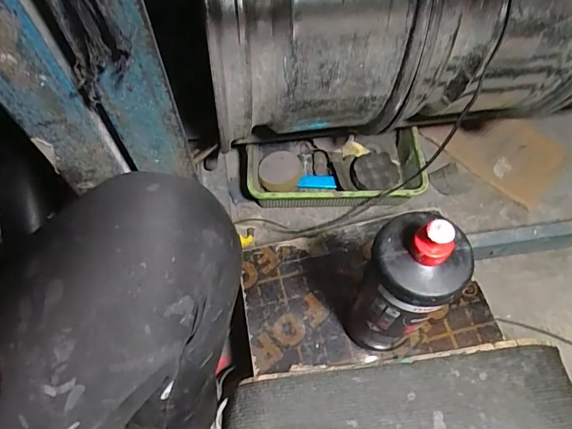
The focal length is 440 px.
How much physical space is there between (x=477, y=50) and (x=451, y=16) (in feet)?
0.277

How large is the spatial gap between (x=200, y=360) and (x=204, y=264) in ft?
0.344

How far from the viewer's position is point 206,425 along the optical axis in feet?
1.636

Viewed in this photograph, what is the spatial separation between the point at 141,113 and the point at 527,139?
88.4cm

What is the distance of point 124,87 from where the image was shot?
250 millimetres

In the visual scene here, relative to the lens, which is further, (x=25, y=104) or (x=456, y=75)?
(x=456, y=75)

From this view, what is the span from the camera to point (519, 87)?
583 millimetres

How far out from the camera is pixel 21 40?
21.9 centimetres

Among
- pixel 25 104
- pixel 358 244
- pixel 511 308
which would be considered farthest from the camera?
pixel 511 308

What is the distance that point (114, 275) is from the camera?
262 mm

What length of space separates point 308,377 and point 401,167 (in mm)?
482

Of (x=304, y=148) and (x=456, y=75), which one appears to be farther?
(x=304, y=148)

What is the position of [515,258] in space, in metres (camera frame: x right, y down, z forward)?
(0.408, 0.079, 0.795)

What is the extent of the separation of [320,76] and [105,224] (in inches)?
12.50

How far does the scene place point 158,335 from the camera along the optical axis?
11.02 inches

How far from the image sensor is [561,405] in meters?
0.527

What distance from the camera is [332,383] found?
0.520m

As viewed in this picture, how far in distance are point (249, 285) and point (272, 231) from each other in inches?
9.43

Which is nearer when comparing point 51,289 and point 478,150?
point 51,289

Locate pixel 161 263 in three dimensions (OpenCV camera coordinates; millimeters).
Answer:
(-77, 31, 266)

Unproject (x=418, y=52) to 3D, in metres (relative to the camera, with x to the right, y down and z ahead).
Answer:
(0.141, -0.173, 0.469)

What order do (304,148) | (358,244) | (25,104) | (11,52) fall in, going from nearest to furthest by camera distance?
(11,52) → (25,104) → (358,244) → (304,148)

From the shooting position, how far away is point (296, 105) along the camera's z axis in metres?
0.529
